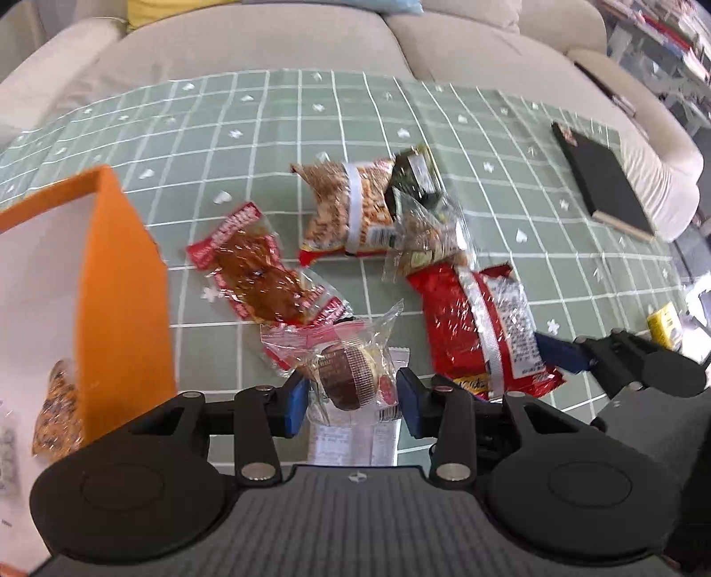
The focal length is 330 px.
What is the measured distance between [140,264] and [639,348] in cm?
30.0

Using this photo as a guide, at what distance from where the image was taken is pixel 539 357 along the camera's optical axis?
18.7 cm

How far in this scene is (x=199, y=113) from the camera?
0.332m

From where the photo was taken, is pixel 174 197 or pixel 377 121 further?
pixel 377 121

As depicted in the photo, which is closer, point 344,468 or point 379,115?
point 344,468

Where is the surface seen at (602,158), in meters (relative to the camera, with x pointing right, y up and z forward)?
(0.401, 0.225, 0.396)

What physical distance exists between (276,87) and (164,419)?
43.3 cm

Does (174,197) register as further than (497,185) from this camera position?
No

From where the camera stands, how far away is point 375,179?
0.749ft

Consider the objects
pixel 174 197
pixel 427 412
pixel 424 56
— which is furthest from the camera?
pixel 424 56

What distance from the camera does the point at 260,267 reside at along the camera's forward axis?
233 mm

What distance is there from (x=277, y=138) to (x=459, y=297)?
0.251 metres

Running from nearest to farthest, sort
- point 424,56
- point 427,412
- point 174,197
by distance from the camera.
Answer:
point 427,412, point 174,197, point 424,56

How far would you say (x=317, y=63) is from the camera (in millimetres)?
413

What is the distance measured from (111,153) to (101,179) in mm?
253

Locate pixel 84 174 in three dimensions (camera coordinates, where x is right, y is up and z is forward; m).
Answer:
(-0.154, 0.069, 0.130)

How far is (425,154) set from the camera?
284 mm

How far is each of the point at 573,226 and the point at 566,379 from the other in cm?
18.7

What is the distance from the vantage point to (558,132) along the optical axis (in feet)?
1.330

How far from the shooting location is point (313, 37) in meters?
0.447

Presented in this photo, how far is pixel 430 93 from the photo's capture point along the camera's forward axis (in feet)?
1.345

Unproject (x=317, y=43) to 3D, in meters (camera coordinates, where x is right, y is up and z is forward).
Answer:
(-0.068, 0.428, 0.438)

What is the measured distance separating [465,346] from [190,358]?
0.603 ft
